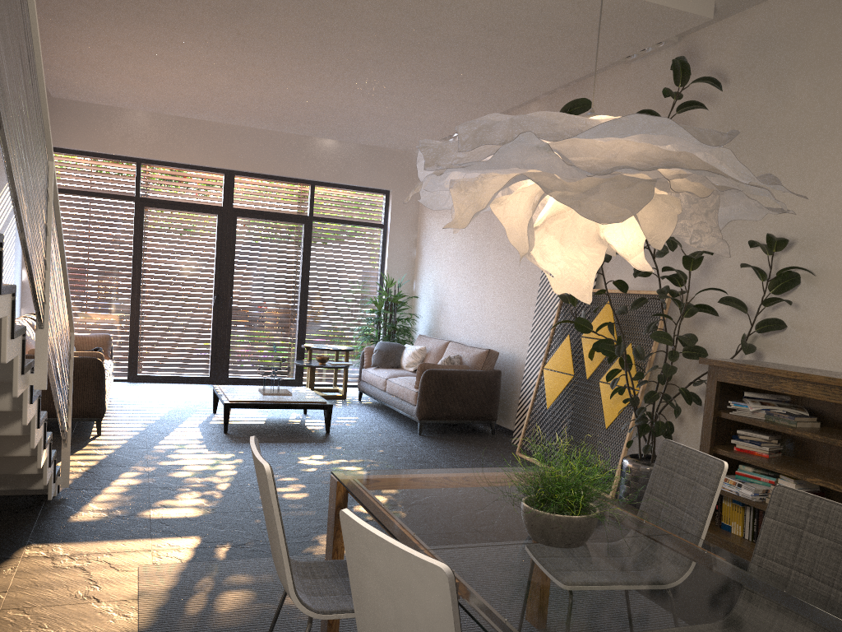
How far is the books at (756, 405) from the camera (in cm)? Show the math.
Edge pixels: (728, 403), (777, 407)
Real size ≈ 30.5 cm
Size in pixels = √((777 - 728)² + (407 - 403)²) = 49 px
Focal length ≈ 730 px
Depth = focal length × real size / size in pixels = 730 × 30.5 / 49 = 454.4 cm
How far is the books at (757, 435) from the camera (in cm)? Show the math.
Edge pixels: (736, 433), (779, 438)
Real size ≈ 26.8 cm
Size in pixels = √((779 - 736)² + (438 - 433)²) = 43 px
Depth = focal length × real size / size in pixels = 730 × 26.8 / 43 = 455.0 cm
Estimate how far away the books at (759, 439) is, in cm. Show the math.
Edge pixels: (736, 434), (778, 443)
Real size ≈ 26.9 cm
Size in pixels = √((778 - 736)² + (443 - 434)²) = 43 px
Depth = focal length × real size / size in pixels = 730 × 26.9 / 43 = 456.7 cm
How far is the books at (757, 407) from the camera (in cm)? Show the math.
Edge pixels: (727, 406), (778, 406)
Real size ≈ 31.1 cm
Size in pixels = 778 - 727 = 51 px
Depth = focal length × real size / size in pixels = 730 × 31.1 / 51 = 445.2 cm
